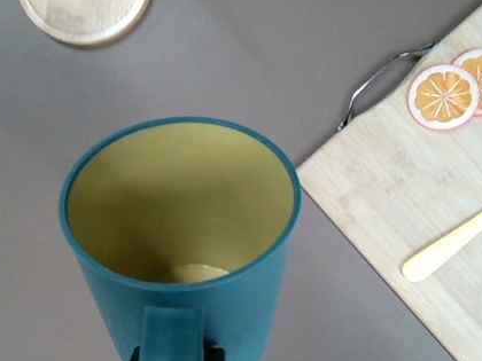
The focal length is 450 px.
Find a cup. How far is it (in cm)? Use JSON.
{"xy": [180, 206], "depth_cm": 18.4}
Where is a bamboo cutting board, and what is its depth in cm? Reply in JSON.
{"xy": [394, 182], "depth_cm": 41.3}
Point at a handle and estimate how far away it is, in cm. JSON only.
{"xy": [422, 264], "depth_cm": 41.4}
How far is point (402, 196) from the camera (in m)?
0.414
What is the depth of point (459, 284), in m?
0.419
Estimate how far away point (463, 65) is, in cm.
39.3
